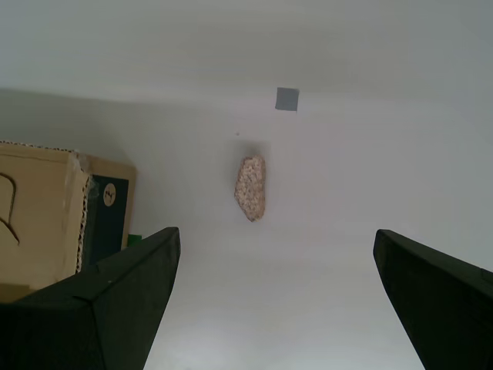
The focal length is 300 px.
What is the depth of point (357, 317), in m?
0.322
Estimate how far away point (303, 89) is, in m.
0.334
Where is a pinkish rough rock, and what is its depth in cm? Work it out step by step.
Pixel: (250, 183)
Edge pixels: (249, 220), (250, 157)
Size in the image = √((250 - 249)² + (220 - 157)²) = 63 px
Real size ≈ 6.5 cm
Distance from the camera = focal length · real size / size in the image = 300 · 6.5 / 63 = 31.0 cm
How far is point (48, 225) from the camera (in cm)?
32.7
